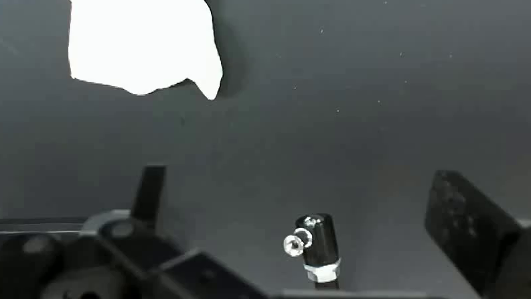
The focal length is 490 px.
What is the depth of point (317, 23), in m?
0.539
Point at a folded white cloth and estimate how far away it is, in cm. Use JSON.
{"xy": [142, 27], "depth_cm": 59.0}
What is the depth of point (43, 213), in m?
0.752
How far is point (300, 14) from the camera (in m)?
0.541
